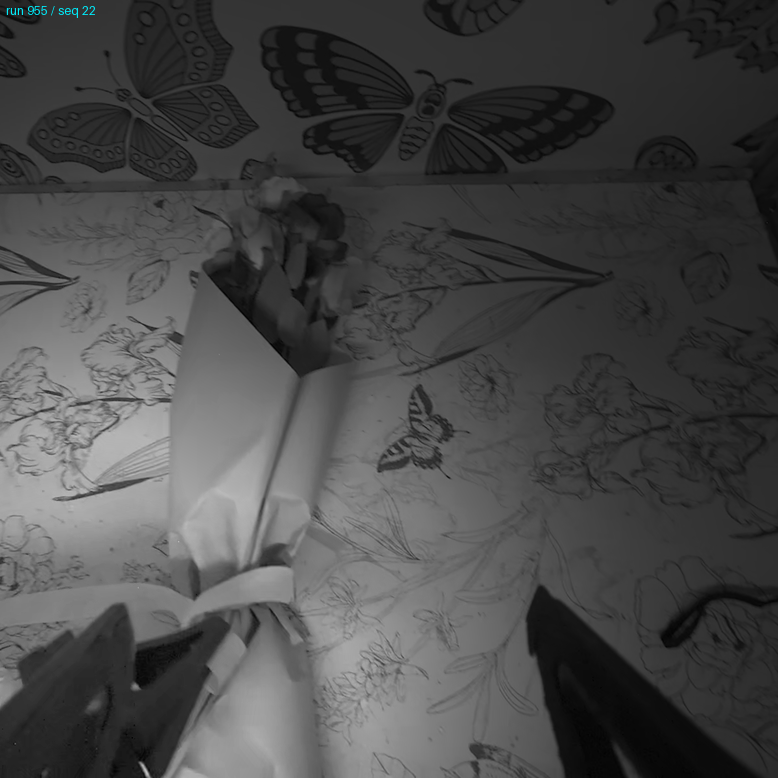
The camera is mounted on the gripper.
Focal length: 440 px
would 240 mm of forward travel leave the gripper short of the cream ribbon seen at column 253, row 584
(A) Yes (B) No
B
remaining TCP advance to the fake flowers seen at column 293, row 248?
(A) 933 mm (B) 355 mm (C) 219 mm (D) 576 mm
B
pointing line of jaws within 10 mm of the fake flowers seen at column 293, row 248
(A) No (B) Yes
A
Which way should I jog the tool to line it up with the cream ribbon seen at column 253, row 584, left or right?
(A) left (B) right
A
